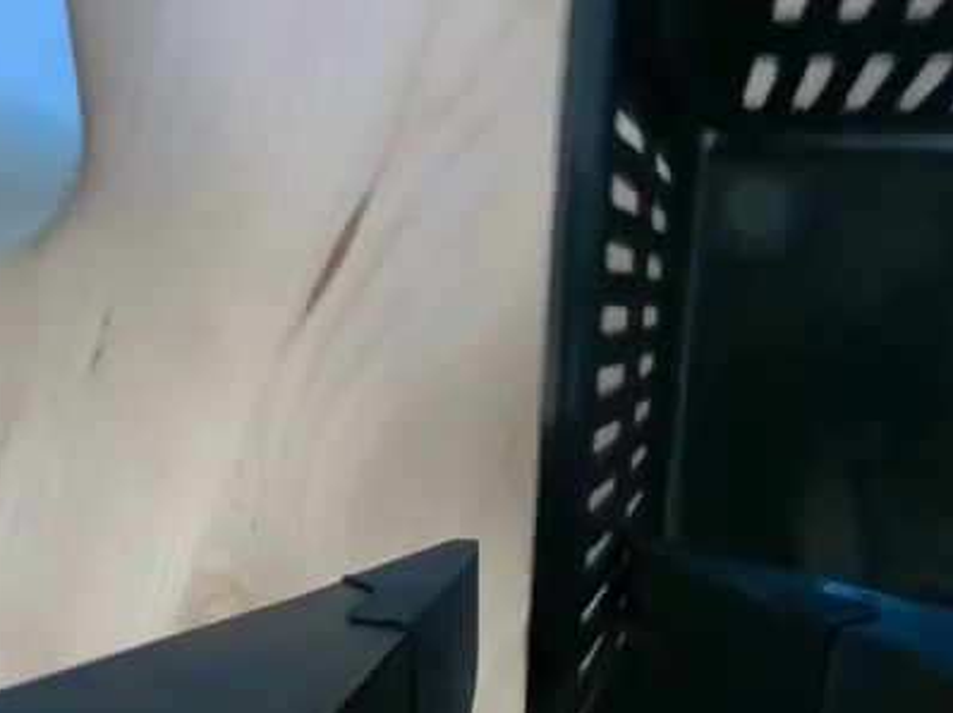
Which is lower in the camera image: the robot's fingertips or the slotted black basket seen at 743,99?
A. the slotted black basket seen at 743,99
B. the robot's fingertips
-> B.
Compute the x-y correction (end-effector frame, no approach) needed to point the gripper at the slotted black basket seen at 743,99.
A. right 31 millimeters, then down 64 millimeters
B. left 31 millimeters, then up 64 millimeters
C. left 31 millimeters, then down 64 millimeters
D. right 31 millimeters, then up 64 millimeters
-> D.
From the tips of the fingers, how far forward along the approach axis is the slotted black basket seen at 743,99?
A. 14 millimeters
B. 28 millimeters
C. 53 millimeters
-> B.
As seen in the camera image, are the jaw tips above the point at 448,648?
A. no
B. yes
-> B.
